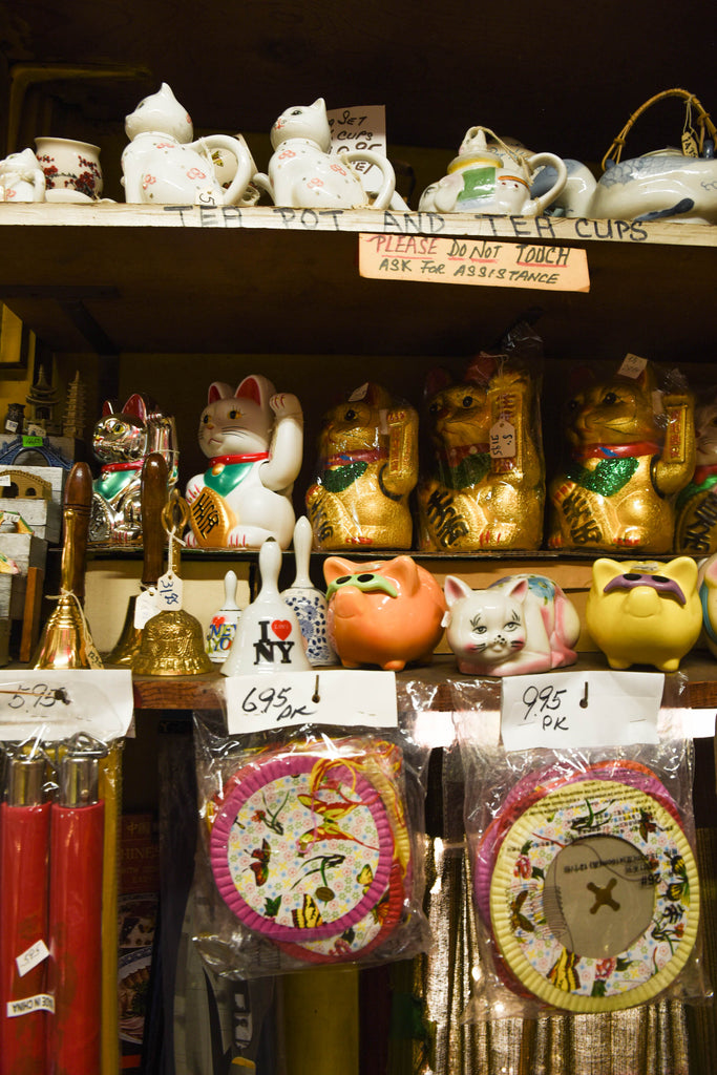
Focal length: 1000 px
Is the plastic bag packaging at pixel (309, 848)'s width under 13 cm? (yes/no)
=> No.
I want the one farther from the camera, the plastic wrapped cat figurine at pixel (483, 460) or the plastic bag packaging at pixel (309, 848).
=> The plastic wrapped cat figurine.
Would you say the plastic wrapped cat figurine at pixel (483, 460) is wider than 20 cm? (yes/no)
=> No.
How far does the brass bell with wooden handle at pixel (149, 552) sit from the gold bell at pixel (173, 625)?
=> 7.7 cm.
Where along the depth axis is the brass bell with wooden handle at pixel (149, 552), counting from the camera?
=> 90.6 cm.
